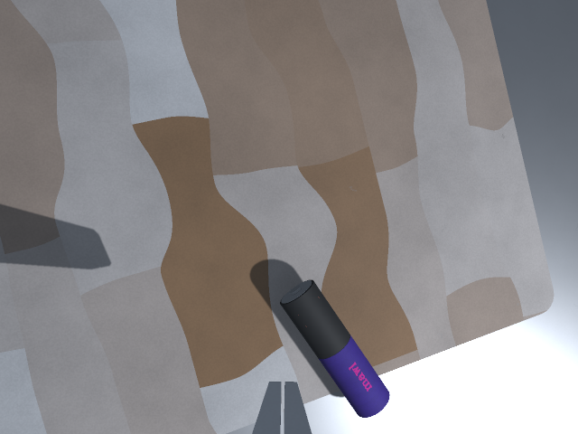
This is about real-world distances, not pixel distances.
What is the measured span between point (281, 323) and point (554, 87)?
0.659 ft

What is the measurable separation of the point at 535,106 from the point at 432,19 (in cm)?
7.7

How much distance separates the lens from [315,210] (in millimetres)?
205

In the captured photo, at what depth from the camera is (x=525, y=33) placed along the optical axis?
0.238 metres

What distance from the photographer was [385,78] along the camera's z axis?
0.706 feet

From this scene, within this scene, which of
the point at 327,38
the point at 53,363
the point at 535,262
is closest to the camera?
the point at 53,363

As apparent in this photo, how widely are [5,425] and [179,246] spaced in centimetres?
9.8

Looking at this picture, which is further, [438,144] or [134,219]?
[438,144]

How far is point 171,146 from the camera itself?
7.49 inches

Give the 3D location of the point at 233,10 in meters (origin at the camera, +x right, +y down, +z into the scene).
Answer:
(-0.026, -0.095, 0.198)

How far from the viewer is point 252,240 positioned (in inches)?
7.80

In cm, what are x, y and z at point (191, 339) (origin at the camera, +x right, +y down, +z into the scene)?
(-4.3, 5.5, 19.1)

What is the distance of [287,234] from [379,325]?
65 millimetres

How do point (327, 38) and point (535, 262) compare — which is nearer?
point (327, 38)

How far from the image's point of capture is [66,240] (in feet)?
0.589

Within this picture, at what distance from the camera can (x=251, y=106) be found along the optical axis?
199 mm

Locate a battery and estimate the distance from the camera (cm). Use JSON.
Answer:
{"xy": [335, 348], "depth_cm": 18.7}

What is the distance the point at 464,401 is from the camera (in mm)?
225
